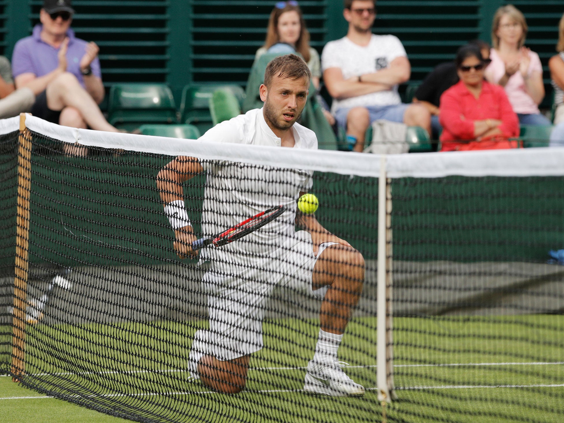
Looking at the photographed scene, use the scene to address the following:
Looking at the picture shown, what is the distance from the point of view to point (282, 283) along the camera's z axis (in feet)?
26.7

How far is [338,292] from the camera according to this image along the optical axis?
807 centimetres

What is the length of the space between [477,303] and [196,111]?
5.22 meters

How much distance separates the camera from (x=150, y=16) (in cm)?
1738

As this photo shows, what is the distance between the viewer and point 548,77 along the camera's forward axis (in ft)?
63.2

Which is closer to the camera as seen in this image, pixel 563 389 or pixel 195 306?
pixel 563 389

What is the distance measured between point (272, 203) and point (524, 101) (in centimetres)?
898

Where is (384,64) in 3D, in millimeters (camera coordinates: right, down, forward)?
(1003, -1446, 16158)

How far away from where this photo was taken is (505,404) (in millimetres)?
7895

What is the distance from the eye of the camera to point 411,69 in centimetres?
1849

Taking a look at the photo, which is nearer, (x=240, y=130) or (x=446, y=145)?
(x=240, y=130)

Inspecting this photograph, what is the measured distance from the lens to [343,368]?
9.42 meters

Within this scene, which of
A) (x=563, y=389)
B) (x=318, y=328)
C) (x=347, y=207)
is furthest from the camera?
(x=318, y=328)

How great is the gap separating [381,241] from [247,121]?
279cm

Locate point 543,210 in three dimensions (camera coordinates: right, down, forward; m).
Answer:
(1.04, 0.00, 6.55)

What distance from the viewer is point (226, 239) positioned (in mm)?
7964

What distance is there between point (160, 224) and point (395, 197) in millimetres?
1988

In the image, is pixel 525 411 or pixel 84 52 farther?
pixel 84 52

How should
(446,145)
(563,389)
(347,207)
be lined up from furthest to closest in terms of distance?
(446,145)
(563,389)
(347,207)

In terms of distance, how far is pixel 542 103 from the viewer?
1891cm

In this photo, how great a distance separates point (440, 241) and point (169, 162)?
191 cm

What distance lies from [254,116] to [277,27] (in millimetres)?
6455

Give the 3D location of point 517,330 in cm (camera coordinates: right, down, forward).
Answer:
(175, 89, 1226)
